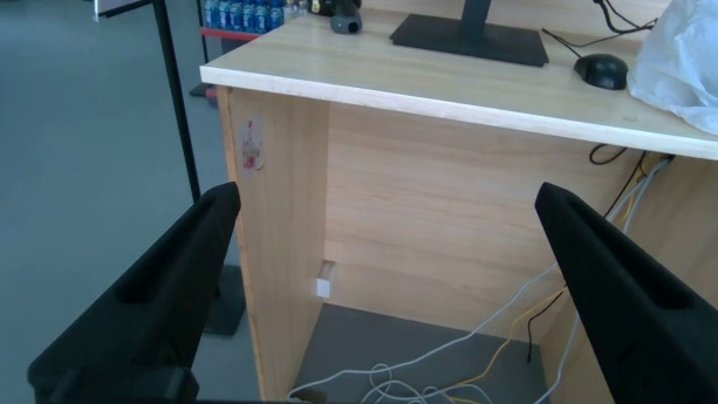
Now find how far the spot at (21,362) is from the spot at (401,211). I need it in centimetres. About 124.4 cm.
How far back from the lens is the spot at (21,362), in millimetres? About 1164 mm.
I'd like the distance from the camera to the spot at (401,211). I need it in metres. About 1.034 m.
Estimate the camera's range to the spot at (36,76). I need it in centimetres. About 258.4 cm.
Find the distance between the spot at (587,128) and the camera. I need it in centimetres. About 37.0 cm.
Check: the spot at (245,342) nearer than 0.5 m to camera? No.
